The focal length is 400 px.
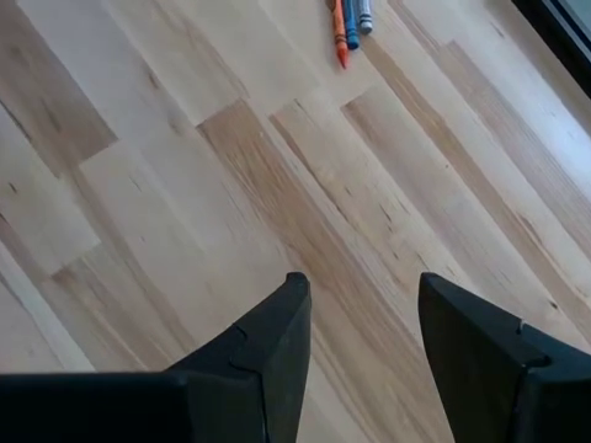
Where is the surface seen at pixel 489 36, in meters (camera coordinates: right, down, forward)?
(0.157, -0.151, 0.307)

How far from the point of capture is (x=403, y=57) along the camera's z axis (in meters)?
0.297

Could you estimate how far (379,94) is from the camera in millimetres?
290

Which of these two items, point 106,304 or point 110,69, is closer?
point 106,304

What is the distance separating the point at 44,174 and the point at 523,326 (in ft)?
0.906

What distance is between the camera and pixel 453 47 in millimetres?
302

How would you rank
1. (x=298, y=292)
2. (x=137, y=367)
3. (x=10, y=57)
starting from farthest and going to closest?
(x=10, y=57) → (x=137, y=367) → (x=298, y=292)

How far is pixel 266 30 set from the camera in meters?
0.289

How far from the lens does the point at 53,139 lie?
0.263m

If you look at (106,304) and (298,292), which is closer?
(298,292)

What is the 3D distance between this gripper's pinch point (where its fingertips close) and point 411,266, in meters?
0.174

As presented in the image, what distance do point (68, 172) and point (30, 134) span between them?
0.110ft

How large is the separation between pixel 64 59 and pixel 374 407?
0.303 metres

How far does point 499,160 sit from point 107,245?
279 millimetres

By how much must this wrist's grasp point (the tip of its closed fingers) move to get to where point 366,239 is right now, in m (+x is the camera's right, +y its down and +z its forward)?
(0.028, -0.006, 0.163)

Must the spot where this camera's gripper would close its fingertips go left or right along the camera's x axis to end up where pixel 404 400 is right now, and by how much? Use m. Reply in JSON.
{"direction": "right", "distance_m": 0.051}

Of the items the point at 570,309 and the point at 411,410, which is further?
the point at 570,309

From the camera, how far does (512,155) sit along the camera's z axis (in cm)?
29.2

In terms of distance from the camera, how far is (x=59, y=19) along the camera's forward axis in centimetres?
27.6

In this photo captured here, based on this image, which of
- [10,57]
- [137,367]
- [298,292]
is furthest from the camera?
[10,57]

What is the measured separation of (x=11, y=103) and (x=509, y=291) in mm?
353

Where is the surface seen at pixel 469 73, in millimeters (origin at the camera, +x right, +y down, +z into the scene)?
(137, -117, 300)

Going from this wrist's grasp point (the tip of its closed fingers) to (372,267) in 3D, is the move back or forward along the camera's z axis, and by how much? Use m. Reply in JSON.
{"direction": "forward", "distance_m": 0.160}

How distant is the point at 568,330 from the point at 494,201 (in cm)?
10.9

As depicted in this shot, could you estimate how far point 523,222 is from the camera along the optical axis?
0.930ft

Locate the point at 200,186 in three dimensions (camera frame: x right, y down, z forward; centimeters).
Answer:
(-6.1, -2.3, 26.6)

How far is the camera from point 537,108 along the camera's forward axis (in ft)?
0.986
